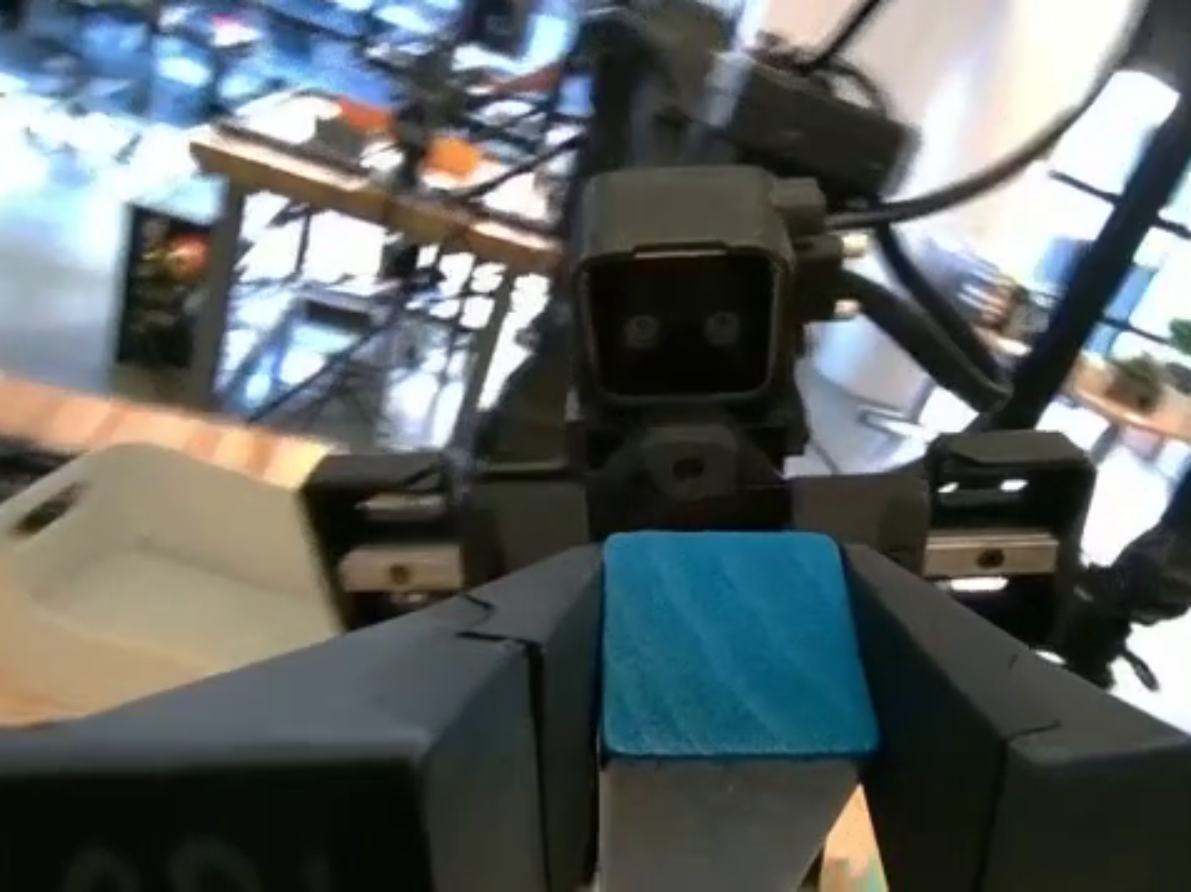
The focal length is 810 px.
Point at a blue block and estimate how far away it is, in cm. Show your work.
Position in the image: (732, 668)
Edge pixels: (602, 645), (855, 645)
Span in pixels = 855 − 602 = 253 px
Real span ≈ 2.9 cm
Distance = focal length × real span ÷ span in pixels = 810 × 2.9 ÷ 253 = 9.3 cm
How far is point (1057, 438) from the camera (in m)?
0.187
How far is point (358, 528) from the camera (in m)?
0.196
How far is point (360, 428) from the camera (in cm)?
239.8
